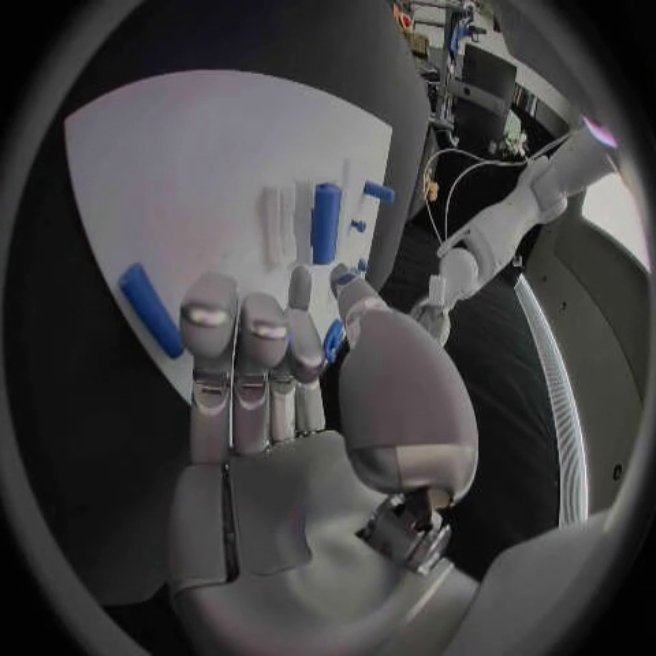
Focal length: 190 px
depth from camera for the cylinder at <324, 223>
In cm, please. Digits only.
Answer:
15.0
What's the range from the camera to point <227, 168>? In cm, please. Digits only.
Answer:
8.7
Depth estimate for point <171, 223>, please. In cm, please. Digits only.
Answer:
7.3
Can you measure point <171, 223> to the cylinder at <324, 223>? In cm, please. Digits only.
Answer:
11.6
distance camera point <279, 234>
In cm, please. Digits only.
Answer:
14.8
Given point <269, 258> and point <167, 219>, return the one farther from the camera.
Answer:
point <269, 258>
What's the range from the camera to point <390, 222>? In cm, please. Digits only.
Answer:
44.2
